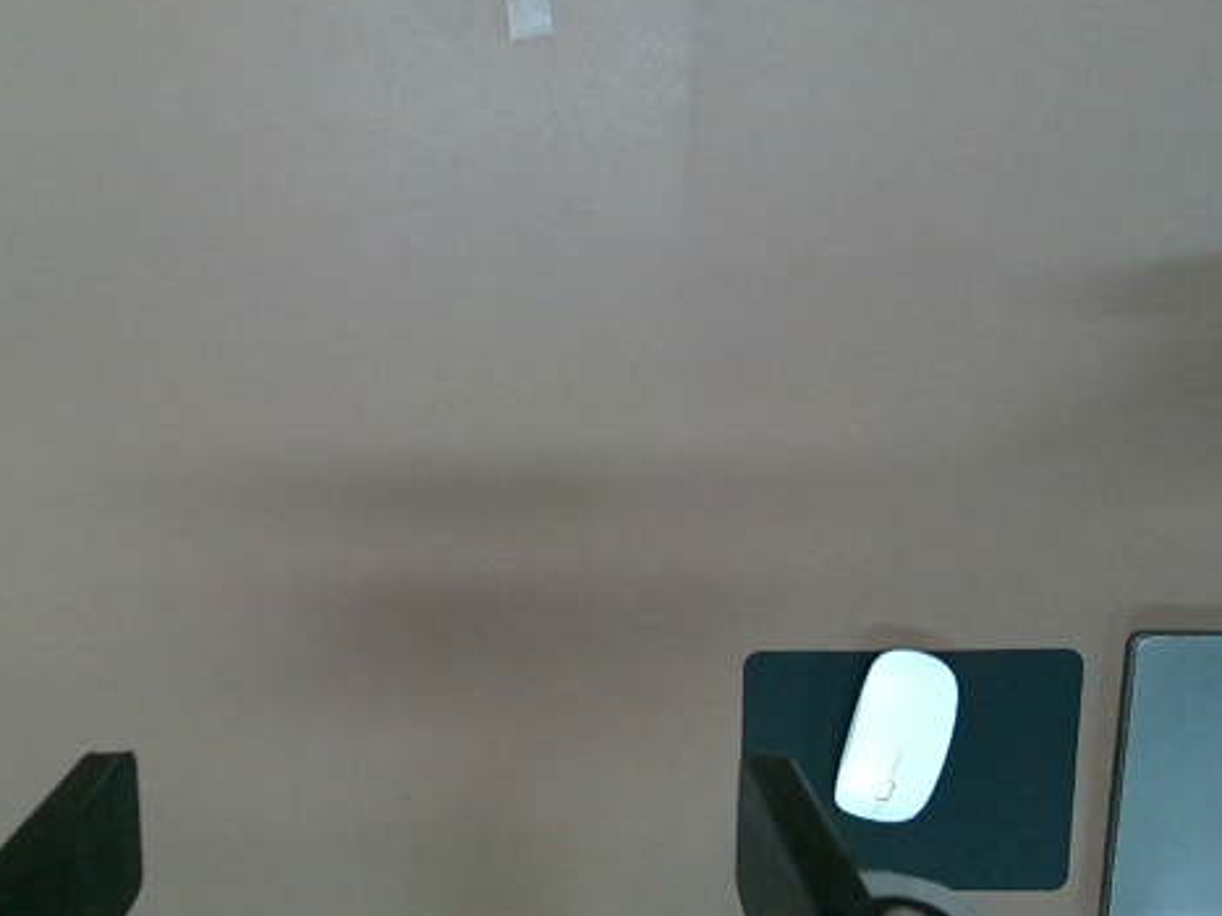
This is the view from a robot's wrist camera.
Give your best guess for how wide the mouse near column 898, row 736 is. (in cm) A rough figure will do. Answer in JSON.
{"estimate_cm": 6}
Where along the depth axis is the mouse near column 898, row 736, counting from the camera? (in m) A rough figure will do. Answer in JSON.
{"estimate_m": 0.61}
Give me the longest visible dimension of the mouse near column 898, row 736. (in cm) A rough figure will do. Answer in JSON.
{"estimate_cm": 11}
